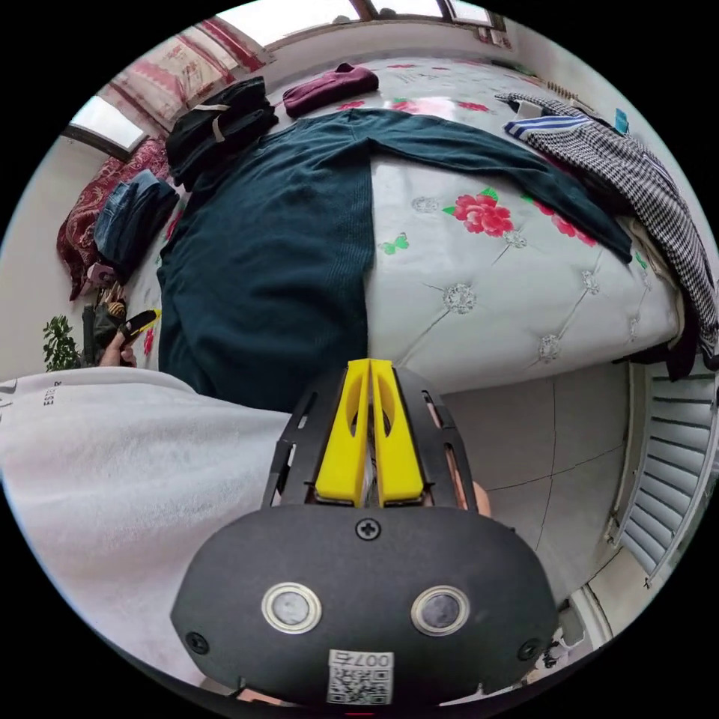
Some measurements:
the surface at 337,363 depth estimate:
0.231 m
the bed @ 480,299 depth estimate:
0.191 m
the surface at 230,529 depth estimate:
0.041 m
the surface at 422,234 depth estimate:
0.216 m
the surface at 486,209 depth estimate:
0.197 m
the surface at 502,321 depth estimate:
0.186 m
